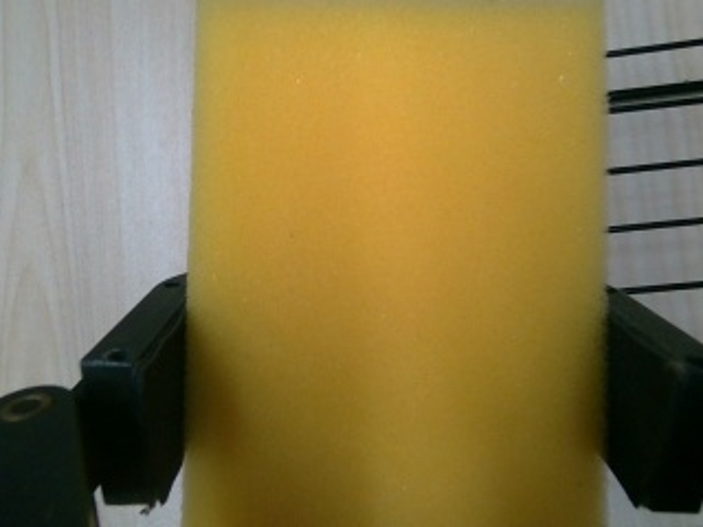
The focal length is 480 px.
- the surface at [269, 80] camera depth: 70 mm
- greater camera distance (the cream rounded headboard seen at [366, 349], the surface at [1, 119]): not visible
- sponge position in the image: [396, 251]
